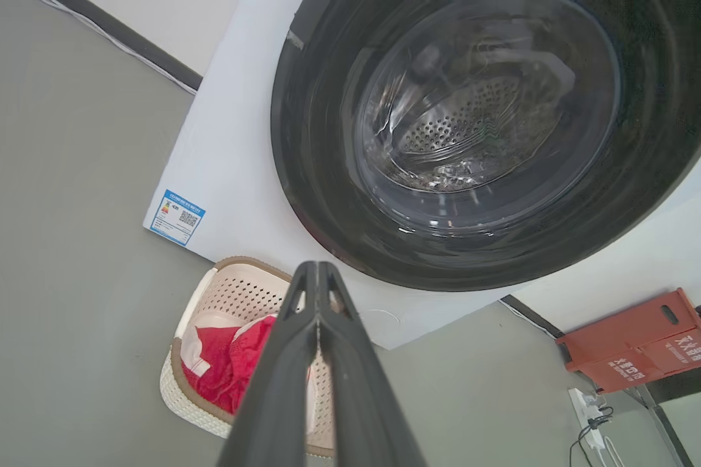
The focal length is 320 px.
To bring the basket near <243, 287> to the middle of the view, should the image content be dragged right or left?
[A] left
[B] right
B
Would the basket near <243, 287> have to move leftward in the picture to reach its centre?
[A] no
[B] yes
A
